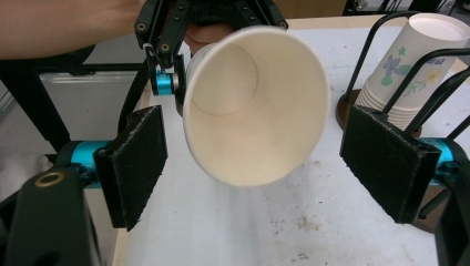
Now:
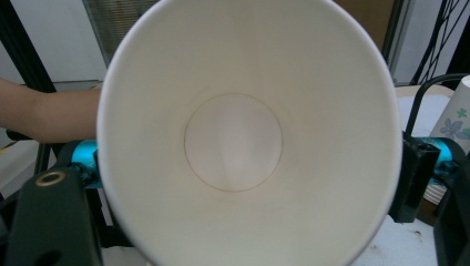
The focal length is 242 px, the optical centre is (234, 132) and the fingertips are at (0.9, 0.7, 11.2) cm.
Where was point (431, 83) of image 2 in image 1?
[389, 18]
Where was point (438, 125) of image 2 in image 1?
[383, 60]
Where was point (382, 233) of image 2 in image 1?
[325, 151]
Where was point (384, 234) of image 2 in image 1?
[325, 152]
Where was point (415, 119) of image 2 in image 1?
[367, 51]
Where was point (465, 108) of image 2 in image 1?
[405, 46]
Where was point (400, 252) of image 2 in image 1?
[335, 165]
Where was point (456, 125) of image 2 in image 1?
[395, 62]
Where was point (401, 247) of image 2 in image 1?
[337, 162]
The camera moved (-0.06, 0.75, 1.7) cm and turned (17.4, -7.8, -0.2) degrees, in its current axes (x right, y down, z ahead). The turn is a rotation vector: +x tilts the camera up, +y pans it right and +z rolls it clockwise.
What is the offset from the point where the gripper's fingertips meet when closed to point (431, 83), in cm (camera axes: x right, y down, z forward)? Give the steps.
Same point in image 1: (389, 18)
Lens distortion: small, but the parallax is too slight for a reliable depth
Estimated depth ~ 23.7 cm
Right of the camera ~ 19.5 cm
Down from the camera ~ -4.9 cm
Offset = (right, down, depth) - fingertips = (19.5, -4.9, 23.7) - (0.9, 0.7, 11.2) = (18.6, -5.6, 12.5) cm
If I closed now, would that point be between the fingertips? no
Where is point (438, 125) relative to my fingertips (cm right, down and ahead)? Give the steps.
Same point in image 1: (383, 60)
Lens distortion: small, but the parallax is too slight for a reliable depth
Estimated depth ~ 23.6 cm
Right of the camera ~ 20.1 cm
Down from the camera ~ -0.7 cm
Offset = (right, down, depth) - fingertips = (20.1, -0.7, 23.6) - (0.9, 0.7, 11.2) = (19.2, -1.4, 12.4) cm
If I closed now, would that point be between the fingertips? no
